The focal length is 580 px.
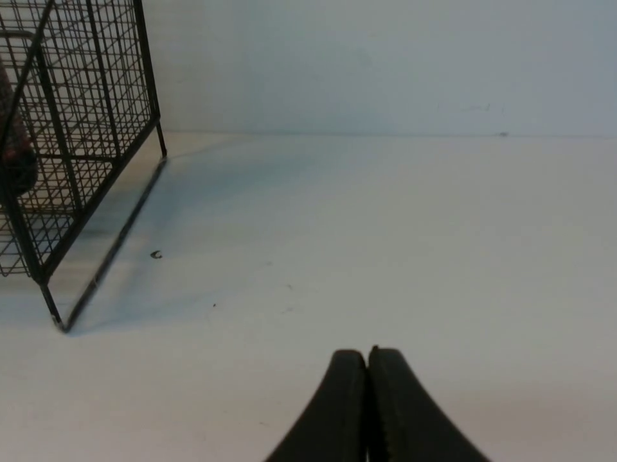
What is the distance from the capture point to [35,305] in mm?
376

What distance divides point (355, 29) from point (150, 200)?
0.814 feet

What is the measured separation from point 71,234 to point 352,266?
184mm

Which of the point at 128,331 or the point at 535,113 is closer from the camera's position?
the point at 128,331

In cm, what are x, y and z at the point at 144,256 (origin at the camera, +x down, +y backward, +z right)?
(1.9, -42.3, -11.7)

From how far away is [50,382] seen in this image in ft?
1.057

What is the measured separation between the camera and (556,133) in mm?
598

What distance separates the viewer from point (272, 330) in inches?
14.03

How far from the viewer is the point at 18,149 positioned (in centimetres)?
40.5

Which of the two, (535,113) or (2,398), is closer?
(2,398)

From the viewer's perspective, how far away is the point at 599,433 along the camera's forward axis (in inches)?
3.31

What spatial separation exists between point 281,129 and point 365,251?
9.38 inches

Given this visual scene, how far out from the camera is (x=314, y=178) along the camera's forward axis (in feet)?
1.738

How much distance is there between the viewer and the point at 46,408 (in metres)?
0.307

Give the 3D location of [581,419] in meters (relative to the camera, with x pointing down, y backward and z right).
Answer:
(0.029, -0.088, 0.042)

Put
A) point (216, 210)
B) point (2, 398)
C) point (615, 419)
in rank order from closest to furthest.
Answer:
point (615, 419) → point (2, 398) → point (216, 210)

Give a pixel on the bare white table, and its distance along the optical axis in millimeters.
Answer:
(439, 225), 457 millimeters

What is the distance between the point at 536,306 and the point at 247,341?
7.31 inches
